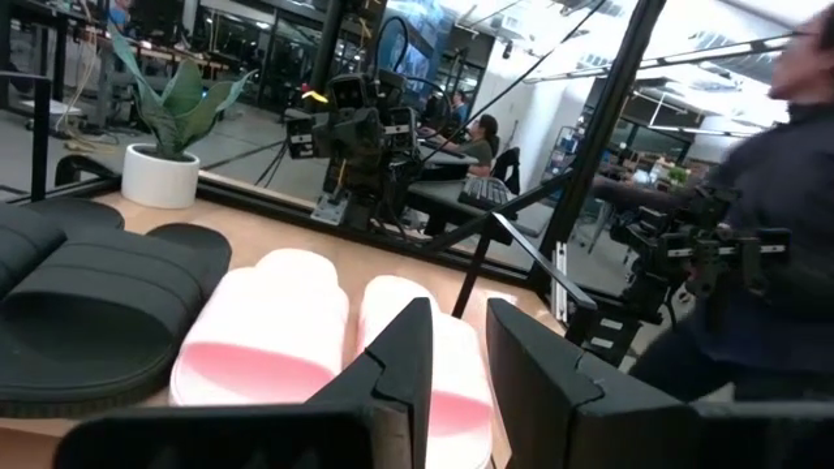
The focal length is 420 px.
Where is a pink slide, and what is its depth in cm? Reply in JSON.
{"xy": [265, 339], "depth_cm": 25.3}
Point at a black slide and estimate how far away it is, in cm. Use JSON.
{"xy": [108, 293], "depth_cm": 24.1}
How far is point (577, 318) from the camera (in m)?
0.223
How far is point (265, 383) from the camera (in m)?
0.258
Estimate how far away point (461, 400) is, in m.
0.266
